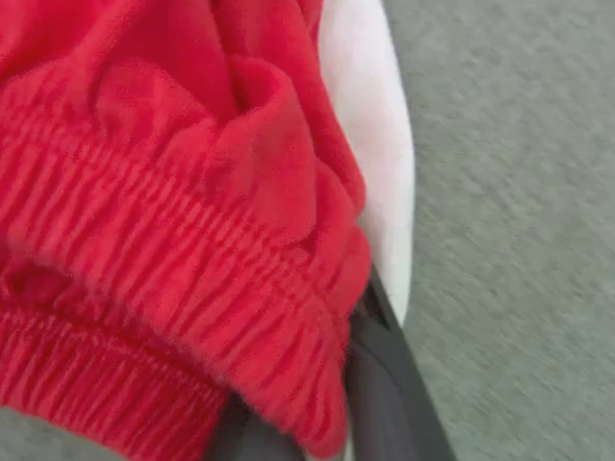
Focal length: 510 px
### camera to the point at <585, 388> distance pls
13.7 centimeters.

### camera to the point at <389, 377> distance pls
7.2 centimeters.

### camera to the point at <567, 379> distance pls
13.5 centimeters.

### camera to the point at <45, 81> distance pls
8.4 centimeters.

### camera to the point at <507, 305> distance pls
13.1 centimeters.

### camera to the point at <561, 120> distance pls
13.2 centimeters.

